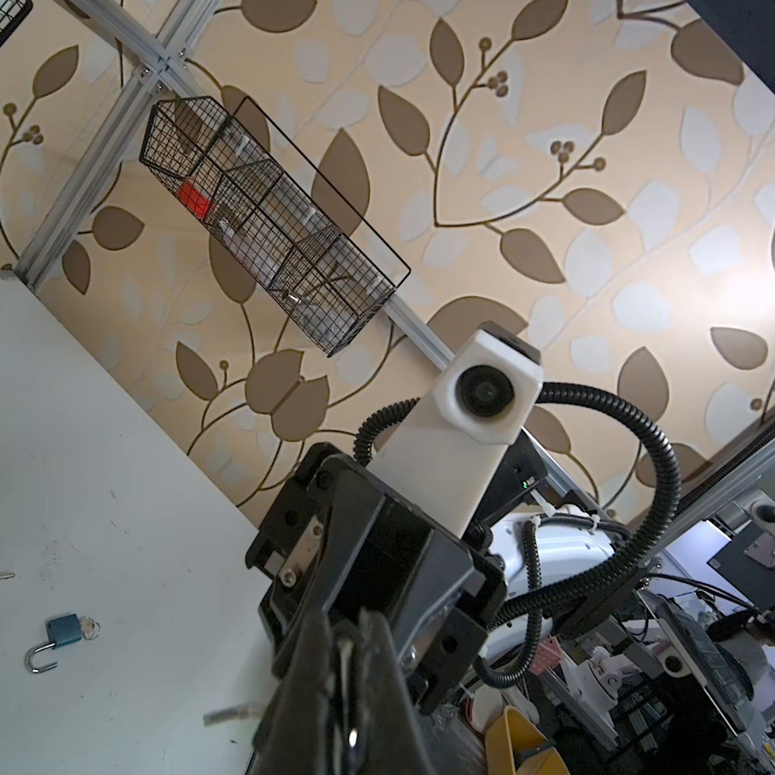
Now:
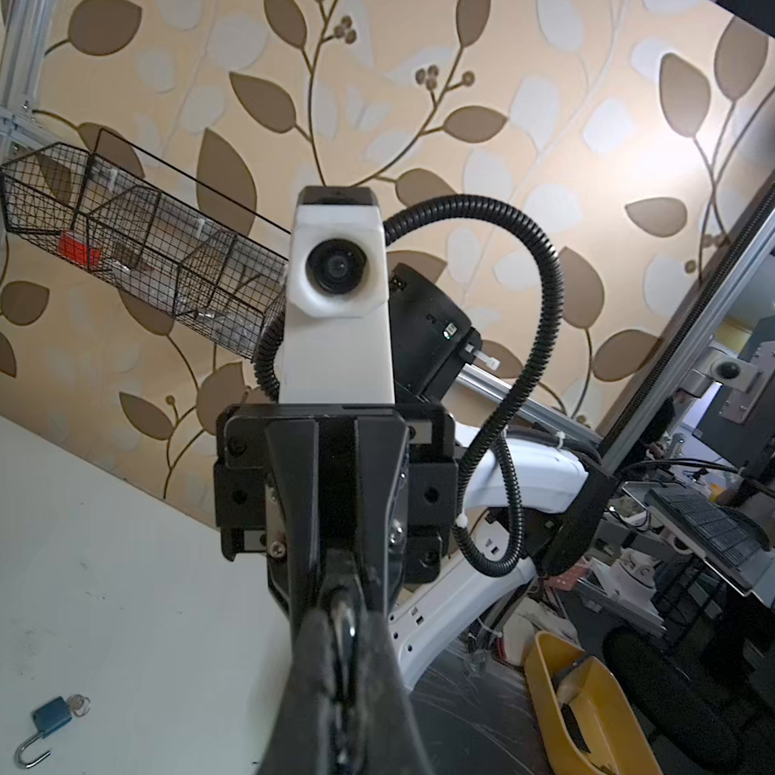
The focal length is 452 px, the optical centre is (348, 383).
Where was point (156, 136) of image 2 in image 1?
[292, 119]
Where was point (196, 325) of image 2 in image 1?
[286, 305]
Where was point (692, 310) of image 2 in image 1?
[747, 446]
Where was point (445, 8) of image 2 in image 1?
[597, 94]
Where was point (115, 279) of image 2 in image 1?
[223, 238]
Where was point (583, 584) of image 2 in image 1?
[550, 674]
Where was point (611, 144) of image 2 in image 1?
[714, 267]
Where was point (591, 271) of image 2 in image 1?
[661, 375]
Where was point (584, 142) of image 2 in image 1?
[690, 257]
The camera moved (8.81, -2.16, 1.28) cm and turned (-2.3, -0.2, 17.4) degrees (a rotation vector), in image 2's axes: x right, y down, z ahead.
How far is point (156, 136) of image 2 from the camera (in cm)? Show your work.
Match in image 1: (292, 119)
Lens distortion: small, but non-square pixels can throw off triangulation
Estimated depth ≈ 67.3 cm
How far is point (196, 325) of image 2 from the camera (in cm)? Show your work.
Match in image 1: (286, 305)
Lens distortion: small
Without the rotation = (286, 305) rotated by (2.3, 0.2, -17.4) degrees = (264, 309)
Parallax in x = 264 - 196 = 68 px
Pixels from centre = 264 - 348 = -84 px
Depth = (focal length × move right - pixels from centre × move ahead) / parallax = (452 × 8.81 - (-84) × 1.28) / 68 = (3982.12 - (-107.52)) / 68 = 4089.64 / 68 = 60.1 cm
